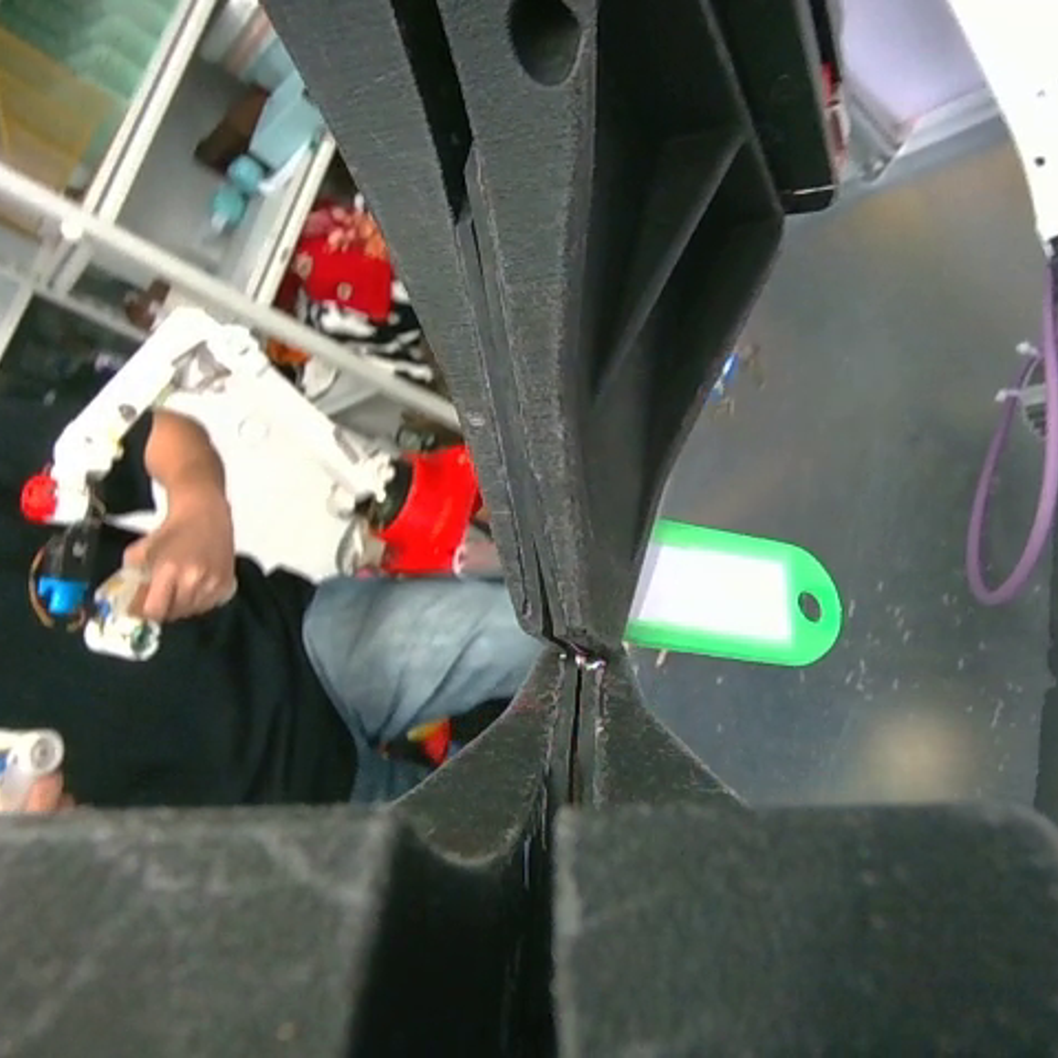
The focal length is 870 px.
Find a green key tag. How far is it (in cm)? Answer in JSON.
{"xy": [730, 611], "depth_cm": 14.4}
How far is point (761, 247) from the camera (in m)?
0.144
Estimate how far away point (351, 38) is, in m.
0.098
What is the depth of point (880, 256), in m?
0.707
